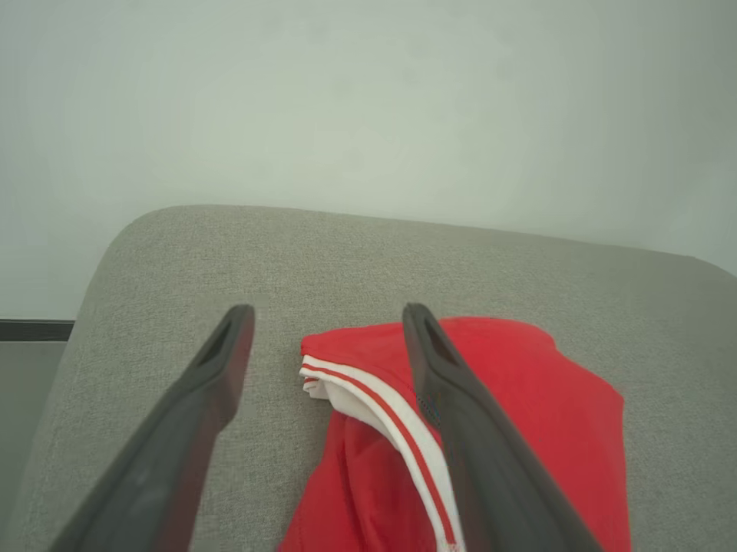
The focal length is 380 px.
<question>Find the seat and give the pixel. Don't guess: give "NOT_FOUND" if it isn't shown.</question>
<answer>(x=234, y=253)</answer>
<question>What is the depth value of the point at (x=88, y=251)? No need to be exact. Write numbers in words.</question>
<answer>Five hundred millimetres.</answer>
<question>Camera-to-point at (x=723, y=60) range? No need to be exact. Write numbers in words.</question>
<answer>Four hundred eighty-six millimetres.</answer>
